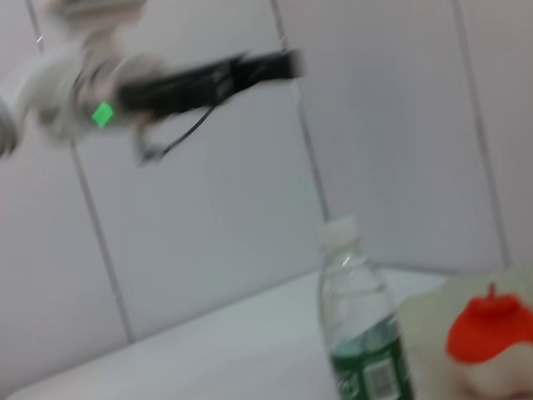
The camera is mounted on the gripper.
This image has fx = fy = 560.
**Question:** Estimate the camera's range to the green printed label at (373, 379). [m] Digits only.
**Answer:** 0.418

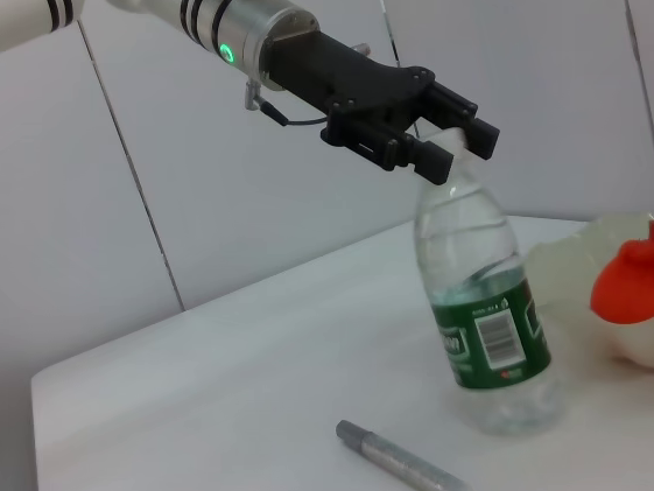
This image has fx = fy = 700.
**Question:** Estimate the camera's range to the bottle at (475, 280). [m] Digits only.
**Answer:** 0.403

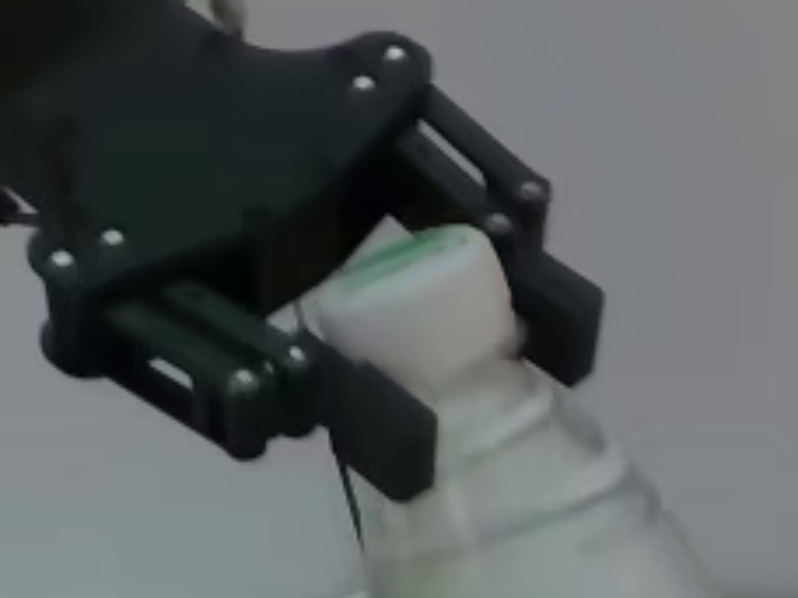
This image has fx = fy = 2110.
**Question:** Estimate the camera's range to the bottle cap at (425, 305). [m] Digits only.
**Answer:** 0.368

